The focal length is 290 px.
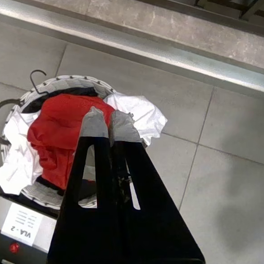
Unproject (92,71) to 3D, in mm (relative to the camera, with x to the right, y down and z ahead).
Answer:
(-156, -237, 1127)

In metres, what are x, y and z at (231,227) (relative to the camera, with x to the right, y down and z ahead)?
(0.356, 0.346, 1.138)

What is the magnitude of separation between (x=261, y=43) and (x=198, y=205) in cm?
58.7

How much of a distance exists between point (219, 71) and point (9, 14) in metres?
0.795

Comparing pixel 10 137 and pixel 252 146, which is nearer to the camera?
pixel 10 137

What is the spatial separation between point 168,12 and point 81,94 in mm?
363

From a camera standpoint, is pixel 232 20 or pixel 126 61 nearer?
pixel 232 20

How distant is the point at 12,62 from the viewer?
1.093 m

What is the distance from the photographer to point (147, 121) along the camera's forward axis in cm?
77.3

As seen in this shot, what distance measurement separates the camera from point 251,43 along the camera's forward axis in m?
0.928

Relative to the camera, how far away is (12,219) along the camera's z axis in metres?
0.793

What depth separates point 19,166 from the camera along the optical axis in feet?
2.355

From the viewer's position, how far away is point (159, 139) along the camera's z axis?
1142 millimetres

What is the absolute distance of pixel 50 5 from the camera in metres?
0.868

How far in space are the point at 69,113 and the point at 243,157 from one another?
29.38 inches

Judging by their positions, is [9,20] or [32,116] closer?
[32,116]

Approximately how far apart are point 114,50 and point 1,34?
18.06 inches

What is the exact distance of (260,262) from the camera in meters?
1.135

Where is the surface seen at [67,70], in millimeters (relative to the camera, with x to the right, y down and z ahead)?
(-254, -239, 1115)

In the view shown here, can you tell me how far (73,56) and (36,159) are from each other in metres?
0.536

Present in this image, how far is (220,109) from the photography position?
1.179m
